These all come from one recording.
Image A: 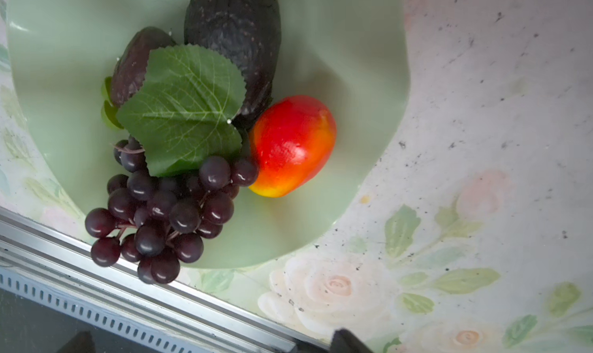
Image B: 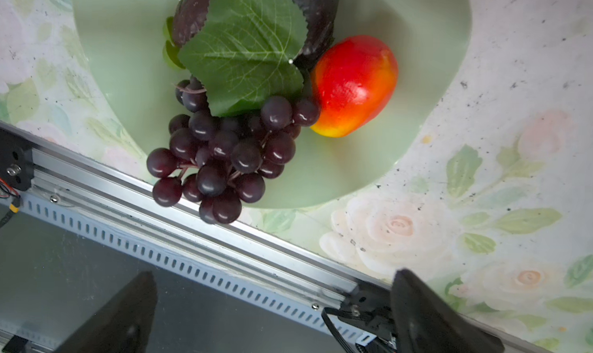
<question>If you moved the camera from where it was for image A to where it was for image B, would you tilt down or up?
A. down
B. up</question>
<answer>A. down</answer>
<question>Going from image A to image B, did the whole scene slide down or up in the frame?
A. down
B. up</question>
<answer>B. up</answer>
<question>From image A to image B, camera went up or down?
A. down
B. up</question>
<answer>A. down</answer>
